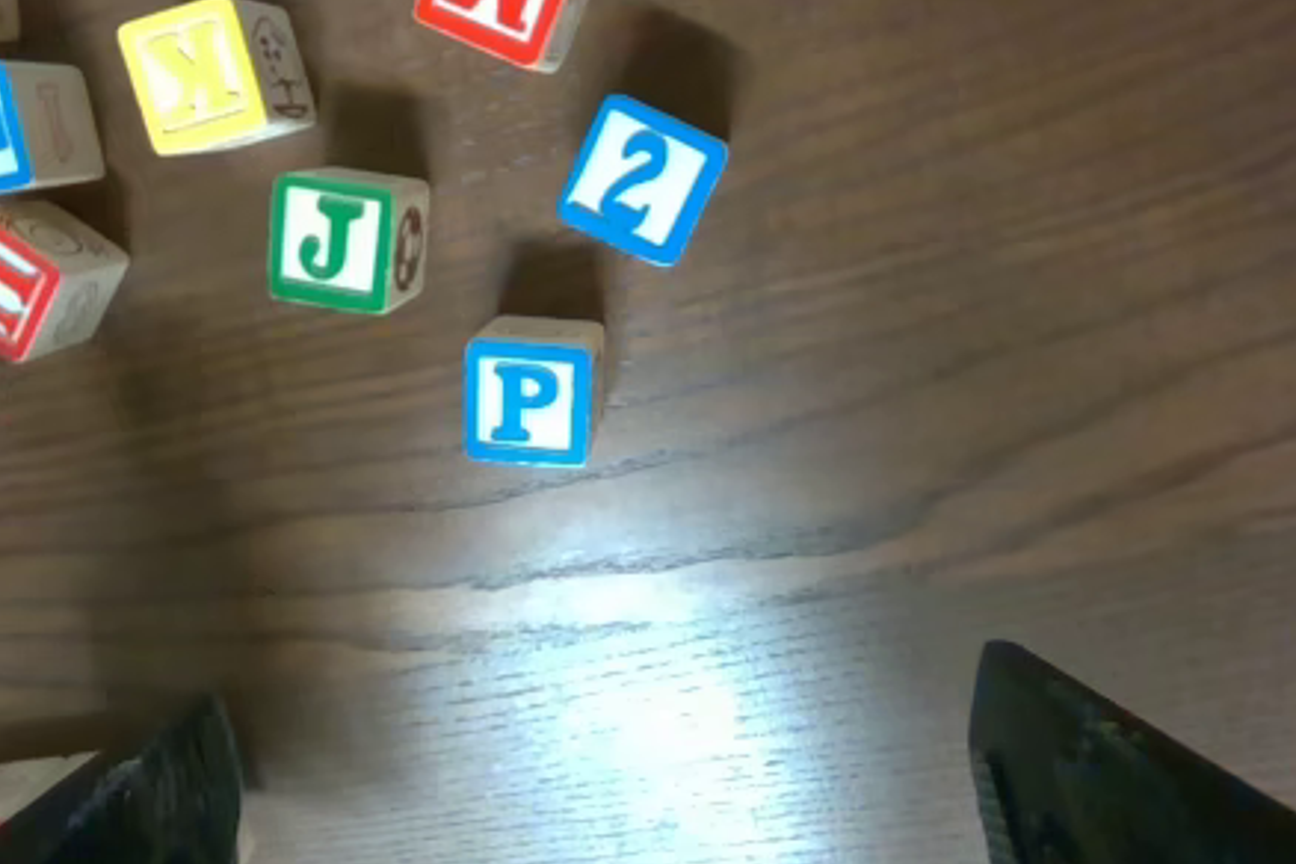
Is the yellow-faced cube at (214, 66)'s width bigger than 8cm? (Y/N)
N
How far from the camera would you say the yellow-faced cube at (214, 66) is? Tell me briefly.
The distance between the lens and the yellow-faced cube at (214, 66) is 21.8cm.
